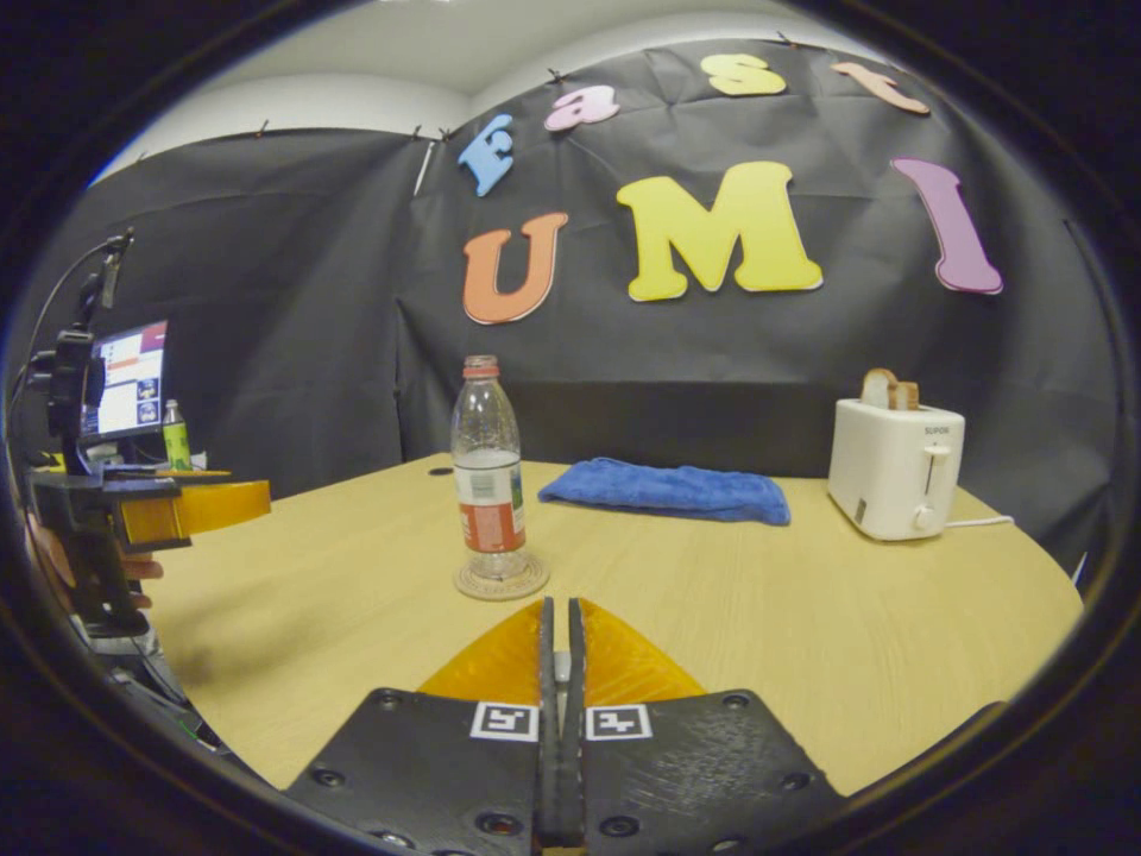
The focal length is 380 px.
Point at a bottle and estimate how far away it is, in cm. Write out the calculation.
Location: (486, 438)
Opposite edges: (454, 471), (520, 465)
Apparent size = sqrt((520 - 454)**2 + (471 - 465)**2) = 66 px
Physical size ~ 5.6 cm
Distance from the camera = focal length * physical size / apparent size = 380 * 5.6 / 66 = 32.2 cm
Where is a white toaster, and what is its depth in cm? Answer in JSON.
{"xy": [893, 471], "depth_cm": 29.5}
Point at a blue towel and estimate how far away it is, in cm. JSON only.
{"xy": [687, 491], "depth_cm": 51.4}
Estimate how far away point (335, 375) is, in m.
0.880
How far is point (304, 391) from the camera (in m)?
0.818
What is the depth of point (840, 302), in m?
0.450
